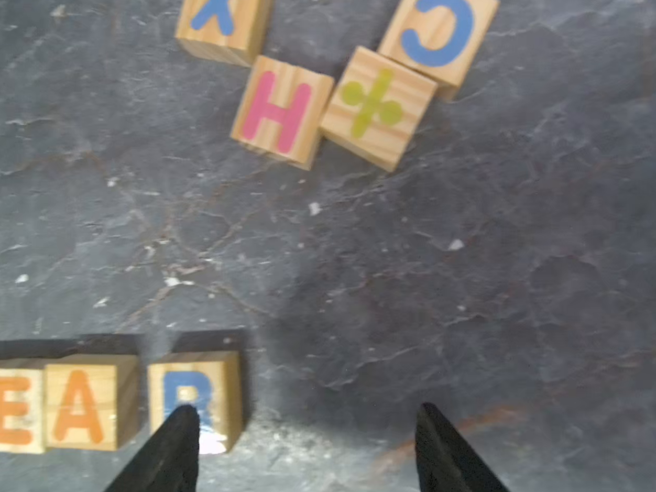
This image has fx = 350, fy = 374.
| the spot at pixel column 55, row 168 camera distance (cm) | 14.8 |
| the spot at pixel column 99, row 3 camera depth (cm) | 14.7 |
| the spot at pixel column 164, row 209 depth (from camera) (cm) | 14.2 |
| the spot at pixel column 555, row 241 camera distance (cm) | 12.8 |
| camera-to-spot at pixel column 408, row 434 distance (cm) | 13.1 |
| the spot at pixel column 233, row 199 observed depth (cm) | 14.0 |
